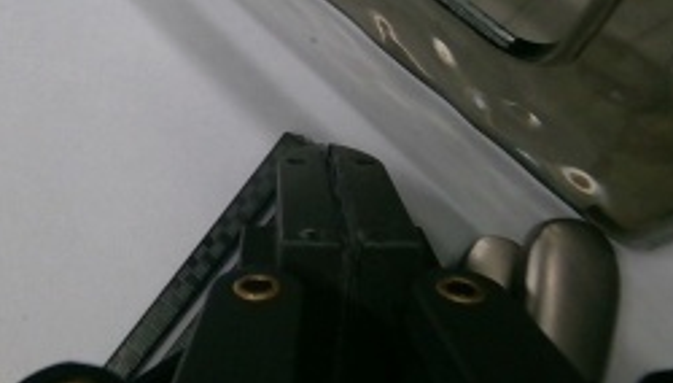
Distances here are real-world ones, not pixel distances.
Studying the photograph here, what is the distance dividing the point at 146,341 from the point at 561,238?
0.075 meters

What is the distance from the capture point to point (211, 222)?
11.4cm

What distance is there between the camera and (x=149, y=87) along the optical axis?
0.400ft

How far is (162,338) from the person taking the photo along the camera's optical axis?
10.3 centimetres

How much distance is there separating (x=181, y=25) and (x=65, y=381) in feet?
0.296

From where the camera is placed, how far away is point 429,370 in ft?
0.210

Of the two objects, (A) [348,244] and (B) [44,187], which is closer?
(A) [348,244]

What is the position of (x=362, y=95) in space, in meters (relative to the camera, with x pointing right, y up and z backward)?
(0.005, 0.020, -0.121)

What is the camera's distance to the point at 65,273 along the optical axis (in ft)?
0.366

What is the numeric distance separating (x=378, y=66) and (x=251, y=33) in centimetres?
2.8

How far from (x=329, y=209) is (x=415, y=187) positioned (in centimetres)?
3.8

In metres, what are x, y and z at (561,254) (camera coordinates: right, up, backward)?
(0.039, -0.011, -0.108)

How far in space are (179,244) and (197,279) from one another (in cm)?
1.1

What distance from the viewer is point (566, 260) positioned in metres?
0.108

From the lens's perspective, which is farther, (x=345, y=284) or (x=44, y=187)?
(x=44, y=187)

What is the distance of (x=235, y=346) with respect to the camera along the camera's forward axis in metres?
0.059

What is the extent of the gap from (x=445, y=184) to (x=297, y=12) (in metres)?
0.049

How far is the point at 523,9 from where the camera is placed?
0.410 feet

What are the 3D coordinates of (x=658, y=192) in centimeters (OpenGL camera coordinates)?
(4.8, 0.0, -9.4)

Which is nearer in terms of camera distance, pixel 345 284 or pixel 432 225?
pixel 345 284

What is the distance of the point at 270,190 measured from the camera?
0.103 metres
